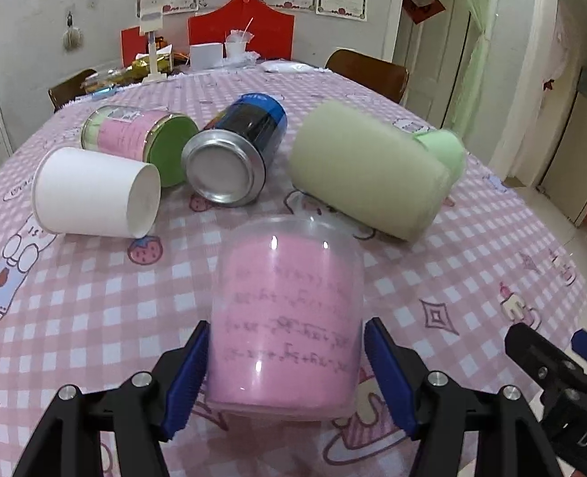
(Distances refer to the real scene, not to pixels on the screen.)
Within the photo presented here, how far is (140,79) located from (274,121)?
2.425 ft

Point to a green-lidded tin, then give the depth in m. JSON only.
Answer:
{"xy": [137, 137], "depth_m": 0.178}

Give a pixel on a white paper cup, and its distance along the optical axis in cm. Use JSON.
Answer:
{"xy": [95, 198], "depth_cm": 14.1}

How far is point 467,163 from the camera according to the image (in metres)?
0.34

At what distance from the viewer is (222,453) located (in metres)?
0.09

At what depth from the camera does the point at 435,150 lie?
0.24 m

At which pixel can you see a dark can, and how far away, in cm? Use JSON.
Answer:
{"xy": [236, 155], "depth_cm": 17.3}

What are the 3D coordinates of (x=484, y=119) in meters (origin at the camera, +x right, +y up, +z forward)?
(1.473, 0.941, 1.600)

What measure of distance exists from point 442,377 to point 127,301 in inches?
6.39

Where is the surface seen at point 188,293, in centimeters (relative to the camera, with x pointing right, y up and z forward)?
(-6.1, -3.1, 15.0)

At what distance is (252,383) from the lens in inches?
3.12

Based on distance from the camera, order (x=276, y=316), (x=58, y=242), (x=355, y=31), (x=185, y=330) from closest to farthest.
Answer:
(x=276, y=316)
(x=185, y=330)
(x=58, y=242)
(x=355, y=31)

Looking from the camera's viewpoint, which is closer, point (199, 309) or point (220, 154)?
point (199, 309)

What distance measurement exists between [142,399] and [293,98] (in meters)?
0.51

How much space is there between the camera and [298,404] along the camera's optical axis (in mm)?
77

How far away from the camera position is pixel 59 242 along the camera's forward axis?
0.17 meters

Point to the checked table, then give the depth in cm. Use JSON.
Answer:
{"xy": [84, 303], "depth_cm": 13.3}

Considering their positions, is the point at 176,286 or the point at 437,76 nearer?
the point at 176,286

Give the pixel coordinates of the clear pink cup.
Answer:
(287, 325)

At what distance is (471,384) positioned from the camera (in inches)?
4.63

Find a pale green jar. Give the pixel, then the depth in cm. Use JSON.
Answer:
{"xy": [370, 175], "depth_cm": 16.0}

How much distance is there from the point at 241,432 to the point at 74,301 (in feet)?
0.43

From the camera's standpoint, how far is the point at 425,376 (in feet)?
0.23
